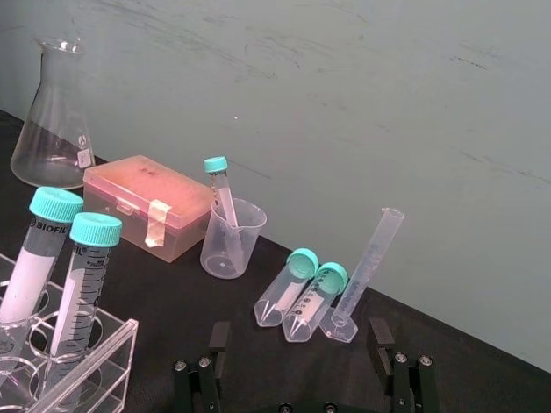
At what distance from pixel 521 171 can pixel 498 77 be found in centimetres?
14.6

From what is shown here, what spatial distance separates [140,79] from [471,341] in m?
0.733

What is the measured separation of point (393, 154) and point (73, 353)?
21.15 inches

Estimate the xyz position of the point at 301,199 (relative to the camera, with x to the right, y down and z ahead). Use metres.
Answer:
(0.050, -0.014, 0.672)

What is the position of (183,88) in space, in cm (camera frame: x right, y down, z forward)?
(-18.2, -23.6, 68.9)

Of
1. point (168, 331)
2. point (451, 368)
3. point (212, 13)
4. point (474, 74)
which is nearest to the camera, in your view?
point (168, 331)

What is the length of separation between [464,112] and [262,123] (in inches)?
13.40

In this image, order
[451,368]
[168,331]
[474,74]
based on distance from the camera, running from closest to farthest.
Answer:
1. [168,331]
2. [451,368]
3. [474,74]

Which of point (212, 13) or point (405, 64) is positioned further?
point (212, 13)

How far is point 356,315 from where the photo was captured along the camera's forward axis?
36.2 cm

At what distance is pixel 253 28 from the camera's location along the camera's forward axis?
0.606 m

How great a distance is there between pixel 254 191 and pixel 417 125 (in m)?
0.325

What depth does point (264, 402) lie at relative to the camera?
9.63 inches

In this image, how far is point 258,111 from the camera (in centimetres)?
65.1

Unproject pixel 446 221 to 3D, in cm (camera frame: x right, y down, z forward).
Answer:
(29.2, 2.6, 58.4)

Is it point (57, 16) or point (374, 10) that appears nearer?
point (374, 10)

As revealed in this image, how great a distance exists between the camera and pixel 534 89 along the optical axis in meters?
0.487

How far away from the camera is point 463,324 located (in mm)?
624

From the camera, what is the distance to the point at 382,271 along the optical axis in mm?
652

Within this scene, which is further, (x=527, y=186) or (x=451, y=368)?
(x=527, y=186)

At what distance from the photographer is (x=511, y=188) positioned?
0.533 m

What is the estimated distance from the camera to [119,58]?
72.0 cm

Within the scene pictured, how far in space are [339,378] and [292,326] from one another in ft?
0.184
